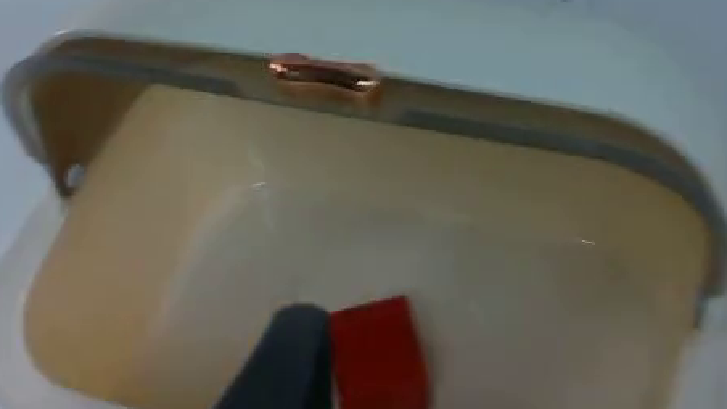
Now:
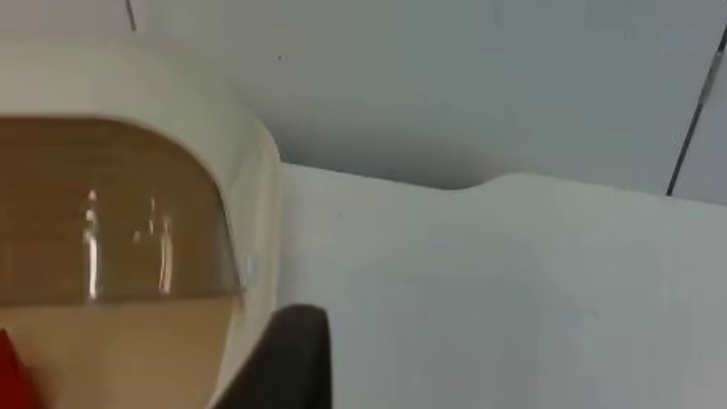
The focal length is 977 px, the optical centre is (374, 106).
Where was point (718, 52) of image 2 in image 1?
out of view
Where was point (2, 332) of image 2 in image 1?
[402, 298]
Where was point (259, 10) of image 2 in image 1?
out of view
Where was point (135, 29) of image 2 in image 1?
out of view
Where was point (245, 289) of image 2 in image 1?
[706, 333]
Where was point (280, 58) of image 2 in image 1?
out of view
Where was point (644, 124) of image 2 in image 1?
out of view
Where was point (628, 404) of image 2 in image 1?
out of view
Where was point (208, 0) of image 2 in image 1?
out of view
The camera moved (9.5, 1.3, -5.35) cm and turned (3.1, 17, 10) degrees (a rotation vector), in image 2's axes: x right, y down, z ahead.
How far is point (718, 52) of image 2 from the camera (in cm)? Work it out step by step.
Match in image 1: out of view, so can't triangulate
Estimated depth ≈ 62.6 cm
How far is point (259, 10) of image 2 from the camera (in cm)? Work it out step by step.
Match in image 1: out of view, so can't triangulate
Estimated depth ≈ 67.7 cm
